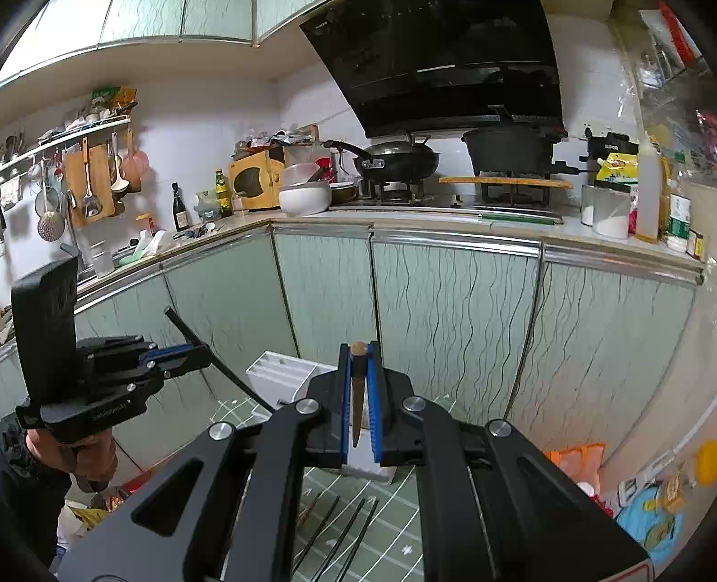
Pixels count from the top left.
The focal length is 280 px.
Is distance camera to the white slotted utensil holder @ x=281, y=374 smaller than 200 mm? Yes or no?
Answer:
no
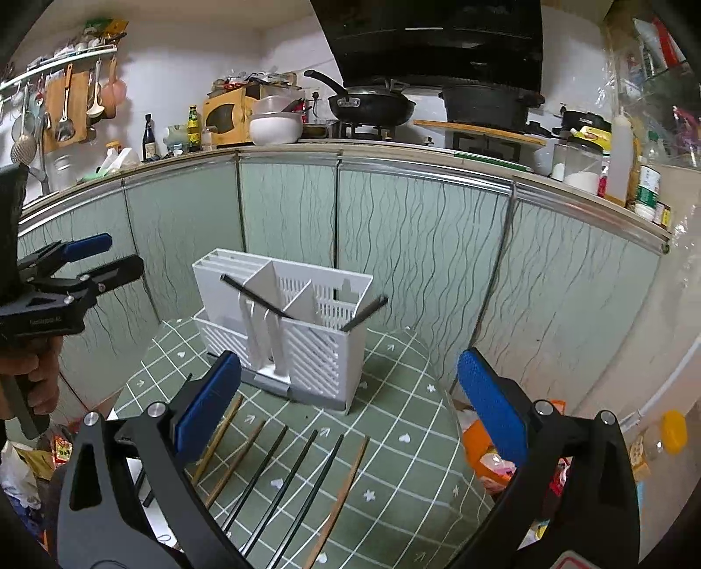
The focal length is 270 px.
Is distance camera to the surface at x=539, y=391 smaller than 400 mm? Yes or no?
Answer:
no
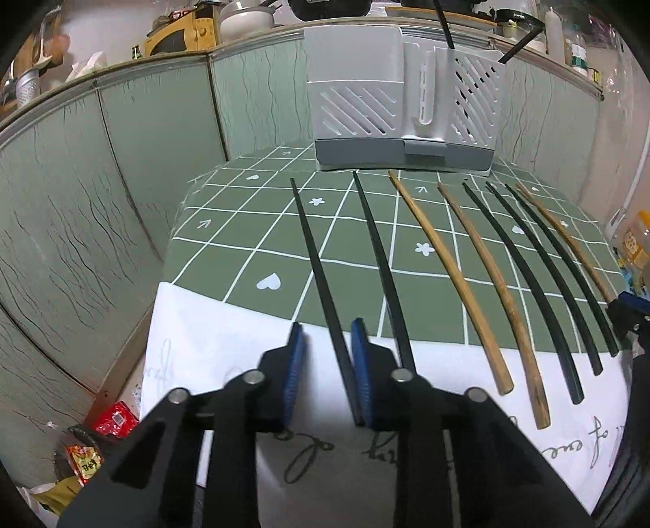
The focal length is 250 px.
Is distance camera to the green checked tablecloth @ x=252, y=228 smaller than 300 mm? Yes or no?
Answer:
yes
